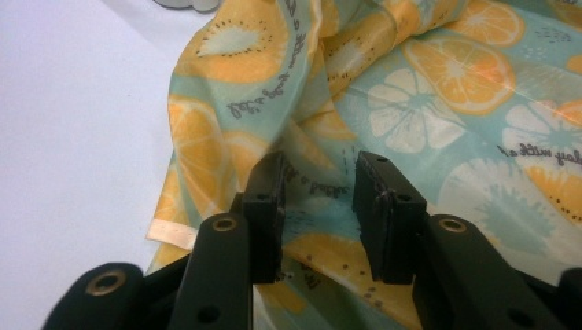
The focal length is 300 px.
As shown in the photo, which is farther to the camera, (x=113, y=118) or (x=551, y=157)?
(x=113, y=118)

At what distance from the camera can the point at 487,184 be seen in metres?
0.10

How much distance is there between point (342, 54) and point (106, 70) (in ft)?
0.40

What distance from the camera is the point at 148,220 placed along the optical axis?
0.369ft

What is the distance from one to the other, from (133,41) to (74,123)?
0.06m

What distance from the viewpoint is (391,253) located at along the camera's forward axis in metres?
0.07

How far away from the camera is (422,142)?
111 mm

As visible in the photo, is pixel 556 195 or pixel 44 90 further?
pixel 44 90

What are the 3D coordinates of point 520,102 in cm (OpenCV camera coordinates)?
(10.0, -2.7, 12.9)

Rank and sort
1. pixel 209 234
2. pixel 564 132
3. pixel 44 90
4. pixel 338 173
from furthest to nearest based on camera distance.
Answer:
1. pixel 44 90
2. pixel 564 132
3. pixel 338 173
4. pixel 209 234

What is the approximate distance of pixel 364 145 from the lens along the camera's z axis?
10.3 cm

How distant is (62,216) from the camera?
0.11 metres

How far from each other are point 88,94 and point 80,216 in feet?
0.22

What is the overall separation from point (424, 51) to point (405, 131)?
0.174 ft

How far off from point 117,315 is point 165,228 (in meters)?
0.06

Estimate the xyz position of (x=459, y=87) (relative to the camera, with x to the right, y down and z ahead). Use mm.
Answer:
(76, -35, 134)

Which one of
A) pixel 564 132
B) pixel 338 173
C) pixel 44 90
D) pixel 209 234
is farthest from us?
pixel 44 90

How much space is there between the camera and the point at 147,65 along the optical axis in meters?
0.16

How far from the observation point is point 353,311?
7.8 centimetres

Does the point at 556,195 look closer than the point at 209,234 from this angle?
No

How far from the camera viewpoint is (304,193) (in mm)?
95

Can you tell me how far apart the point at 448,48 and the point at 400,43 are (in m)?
0.03

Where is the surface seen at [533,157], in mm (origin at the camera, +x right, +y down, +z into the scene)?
(95, -3, 116)
